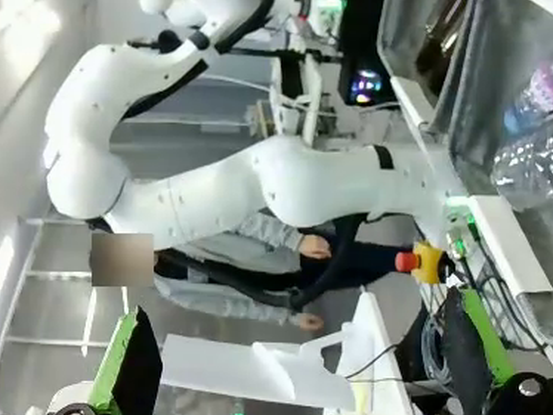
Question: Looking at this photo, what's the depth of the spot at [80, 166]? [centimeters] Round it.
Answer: 79 cm.

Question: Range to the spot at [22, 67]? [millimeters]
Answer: 3287 mm.

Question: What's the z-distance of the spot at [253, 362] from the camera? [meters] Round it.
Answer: 1.10 m.

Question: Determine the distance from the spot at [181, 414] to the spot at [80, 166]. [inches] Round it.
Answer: 93 in.

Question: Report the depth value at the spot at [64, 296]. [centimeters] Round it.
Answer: 309 cm.

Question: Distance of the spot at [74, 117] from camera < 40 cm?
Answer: No.

